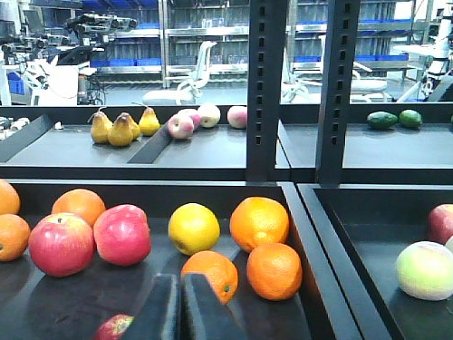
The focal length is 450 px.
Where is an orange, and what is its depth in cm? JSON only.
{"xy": [209, 263], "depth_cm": 57.2}
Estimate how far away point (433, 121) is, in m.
1.47
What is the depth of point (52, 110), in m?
1.62
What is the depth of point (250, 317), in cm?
57.1
